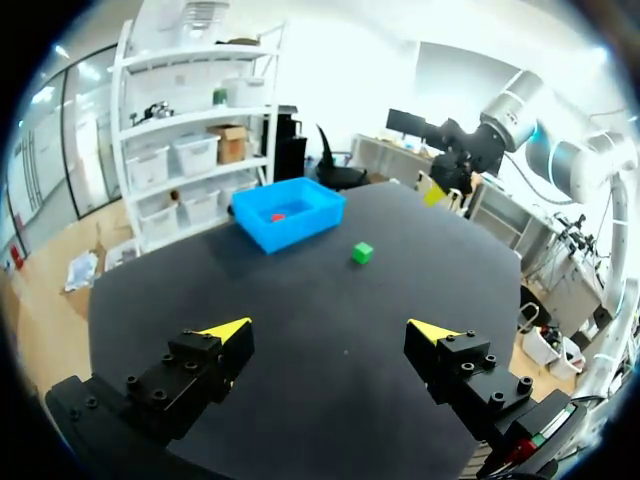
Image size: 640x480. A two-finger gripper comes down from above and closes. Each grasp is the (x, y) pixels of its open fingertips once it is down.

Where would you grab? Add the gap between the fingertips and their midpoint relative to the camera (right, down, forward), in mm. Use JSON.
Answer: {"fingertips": [[351, 250], [371, 262]], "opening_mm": 52, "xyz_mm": [68, 24, 445]}

